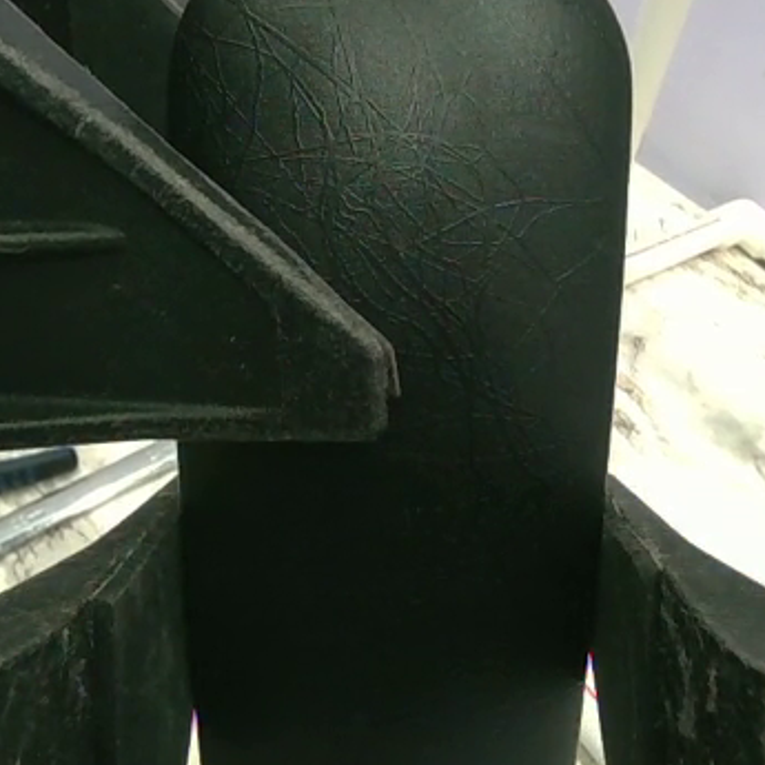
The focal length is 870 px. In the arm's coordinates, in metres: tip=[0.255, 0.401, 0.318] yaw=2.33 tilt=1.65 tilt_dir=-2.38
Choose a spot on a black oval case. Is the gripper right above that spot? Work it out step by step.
Black oval case: pixel (395, 178)
Where the gripper would land: (411, 497)
Error right in the picture ≈ -0.007 m
Error up in the picture ≈ -0.002 m
Picture right, in the arm's axes = (cos(yaw), sin(yaw)) = (cos(2.33), sin(2.33)) = (-0.688, 0.725)
Picture up, in the arm's axes = (-sin(yaw), cos(yaw)) = (-0.725, -0.688)
Move = error right · picture right + error up · picture up = -0.007 · (-0.688, 0.725) + (-0.002) · (-0.725, -0.688) = (0.006, -0.004) m
New position = tip + move = (0.255, 0.401) + (0.006, -0.004) = (0.261, 0.397) m
Length of the move = √(0.006² + (-0.004)²) = 0.007 m
Lined up (within 0.02 m)? 0.007 < 0.02, so yes
